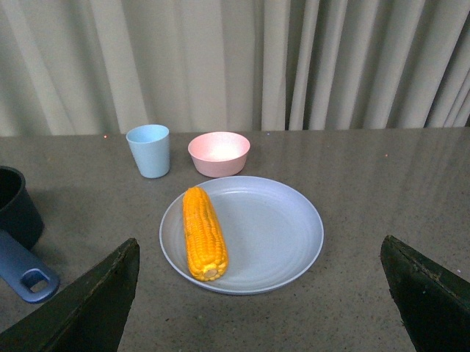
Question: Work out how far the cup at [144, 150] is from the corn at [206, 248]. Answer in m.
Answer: 0.243

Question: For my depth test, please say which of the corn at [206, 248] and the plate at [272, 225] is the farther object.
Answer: plate

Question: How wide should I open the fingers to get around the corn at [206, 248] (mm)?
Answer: 46

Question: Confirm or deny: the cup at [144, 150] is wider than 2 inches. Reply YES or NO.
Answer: YES

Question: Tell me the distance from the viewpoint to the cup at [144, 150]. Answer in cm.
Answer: 50.3

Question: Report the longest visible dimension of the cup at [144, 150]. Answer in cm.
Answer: 10.1

